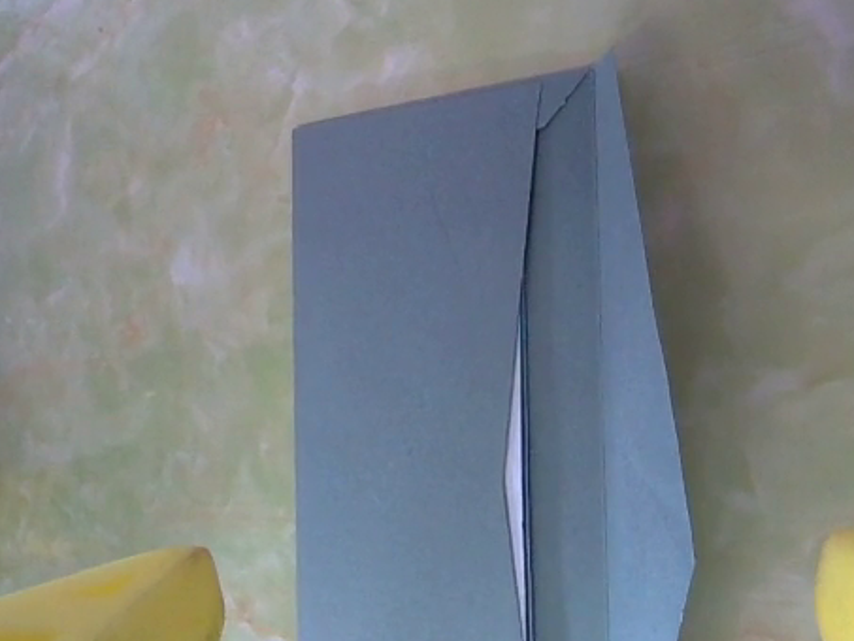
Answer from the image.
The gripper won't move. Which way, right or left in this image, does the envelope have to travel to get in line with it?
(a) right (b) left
(a)
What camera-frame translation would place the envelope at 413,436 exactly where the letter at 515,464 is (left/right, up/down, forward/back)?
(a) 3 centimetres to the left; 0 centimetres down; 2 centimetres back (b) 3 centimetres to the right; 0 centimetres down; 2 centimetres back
(b)
